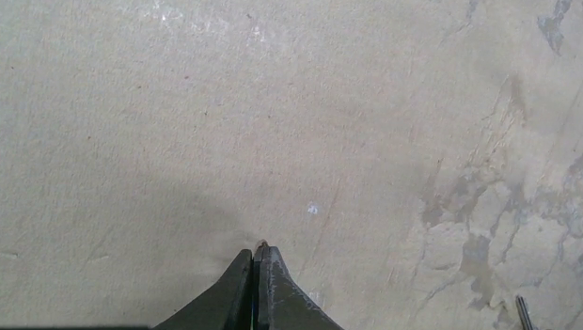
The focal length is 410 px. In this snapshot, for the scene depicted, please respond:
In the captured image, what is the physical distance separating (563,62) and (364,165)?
19.6cm

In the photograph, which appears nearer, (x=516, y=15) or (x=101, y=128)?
(x=101, y=128)

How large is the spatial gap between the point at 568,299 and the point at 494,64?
18.3cm

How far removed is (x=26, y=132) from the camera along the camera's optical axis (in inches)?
5.55

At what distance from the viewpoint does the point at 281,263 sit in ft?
0.419

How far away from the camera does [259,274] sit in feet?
0.396

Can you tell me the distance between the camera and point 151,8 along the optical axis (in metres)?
0.163

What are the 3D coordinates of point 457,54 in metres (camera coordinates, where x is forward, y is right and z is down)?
(0.246, 0.099, -0.066)

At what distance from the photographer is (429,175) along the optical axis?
23.2 centimetres

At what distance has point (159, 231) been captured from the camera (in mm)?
161

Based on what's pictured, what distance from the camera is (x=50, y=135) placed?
0.474 feet

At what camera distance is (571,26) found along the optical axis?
0.303m

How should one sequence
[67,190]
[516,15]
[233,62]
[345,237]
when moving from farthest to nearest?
1. [516,15]
2. [345,237]
3. [233,62]
4. [67,190]

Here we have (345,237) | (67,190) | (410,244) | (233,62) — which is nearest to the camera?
(67,190)

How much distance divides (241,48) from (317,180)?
0.070m

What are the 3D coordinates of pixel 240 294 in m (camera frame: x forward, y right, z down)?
(0.097, -0.013, 0.032)

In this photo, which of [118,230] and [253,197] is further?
[253,197]

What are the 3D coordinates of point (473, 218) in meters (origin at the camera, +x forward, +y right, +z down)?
(0.248, 0.112, 0.033)

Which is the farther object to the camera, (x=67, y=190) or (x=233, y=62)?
(x=233, y=62)

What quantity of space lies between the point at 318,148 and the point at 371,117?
3.7cm

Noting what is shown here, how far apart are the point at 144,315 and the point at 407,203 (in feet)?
0.477

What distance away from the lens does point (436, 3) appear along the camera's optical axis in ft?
0.782

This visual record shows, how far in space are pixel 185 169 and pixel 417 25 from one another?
15.3cm
